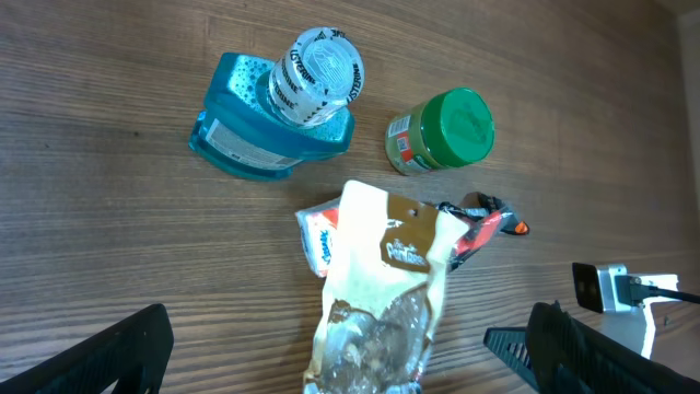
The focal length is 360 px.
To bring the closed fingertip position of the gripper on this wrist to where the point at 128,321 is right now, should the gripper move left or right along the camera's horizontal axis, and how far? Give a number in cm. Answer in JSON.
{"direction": "left", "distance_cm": 5.0}

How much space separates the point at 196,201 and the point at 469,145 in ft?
0.741

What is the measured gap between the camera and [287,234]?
30.3cm

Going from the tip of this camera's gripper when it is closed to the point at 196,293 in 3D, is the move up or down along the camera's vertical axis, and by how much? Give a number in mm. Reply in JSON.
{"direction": "down", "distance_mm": 38}

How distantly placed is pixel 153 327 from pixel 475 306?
379 mm

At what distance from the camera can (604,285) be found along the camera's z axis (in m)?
0.284

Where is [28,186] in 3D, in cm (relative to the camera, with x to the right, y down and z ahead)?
(-20.5, -0.7, 22.4)

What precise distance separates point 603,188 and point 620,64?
0.822 feet

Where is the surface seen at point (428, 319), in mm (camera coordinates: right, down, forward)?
(70, 109, 319)

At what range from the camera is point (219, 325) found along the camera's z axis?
270 millimetres

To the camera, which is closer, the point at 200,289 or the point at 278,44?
the point at 200,289

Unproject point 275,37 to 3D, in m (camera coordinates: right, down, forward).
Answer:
(-0.067, -0.142, 0.314)

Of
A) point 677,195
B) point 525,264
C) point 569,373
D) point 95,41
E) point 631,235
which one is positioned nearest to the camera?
point 569,373

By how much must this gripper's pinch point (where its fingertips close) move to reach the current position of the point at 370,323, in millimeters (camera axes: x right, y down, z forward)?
(18, 72, 204)

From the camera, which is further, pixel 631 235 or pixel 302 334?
pixel 631 235

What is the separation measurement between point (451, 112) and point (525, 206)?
23.7cm

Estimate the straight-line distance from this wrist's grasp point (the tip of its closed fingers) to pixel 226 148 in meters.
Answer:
0.167

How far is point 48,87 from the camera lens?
23.3 cm

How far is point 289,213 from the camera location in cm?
30.5

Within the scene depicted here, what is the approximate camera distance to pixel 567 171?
51.4 cm

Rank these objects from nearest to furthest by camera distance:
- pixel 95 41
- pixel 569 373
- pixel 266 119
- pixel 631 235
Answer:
1. pixel 569 373
2. pixel 266 119
3. pixel 95 41
4. pixel 631 235

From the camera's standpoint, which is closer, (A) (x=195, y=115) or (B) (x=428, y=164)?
(A) (x=195, y=115)

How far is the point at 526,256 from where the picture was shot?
45.3 cm

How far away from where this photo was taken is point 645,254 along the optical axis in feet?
1.994

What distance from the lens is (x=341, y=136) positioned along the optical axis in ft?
0.589

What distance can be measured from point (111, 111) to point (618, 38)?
792 millimetres

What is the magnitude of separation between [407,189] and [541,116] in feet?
0.880
